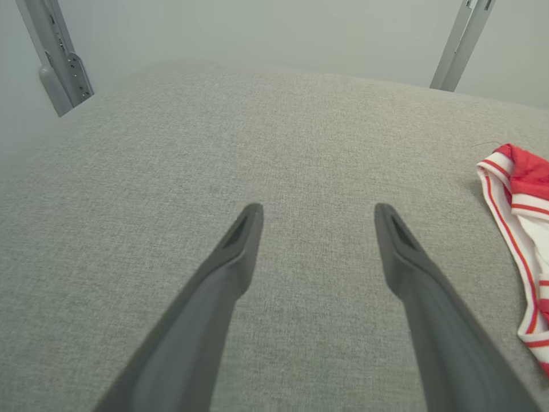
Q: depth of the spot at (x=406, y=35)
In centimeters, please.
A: About 62.1 centimeters.
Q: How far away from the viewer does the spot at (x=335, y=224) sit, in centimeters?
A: About 20.3 centimeters.
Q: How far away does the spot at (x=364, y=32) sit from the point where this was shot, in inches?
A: About 25.0 inches.
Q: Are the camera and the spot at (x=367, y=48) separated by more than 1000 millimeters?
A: Nope.
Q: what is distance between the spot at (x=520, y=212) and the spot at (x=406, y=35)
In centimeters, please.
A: About 61.6 centimeters.
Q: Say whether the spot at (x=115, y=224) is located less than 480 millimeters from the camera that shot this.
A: Yep.
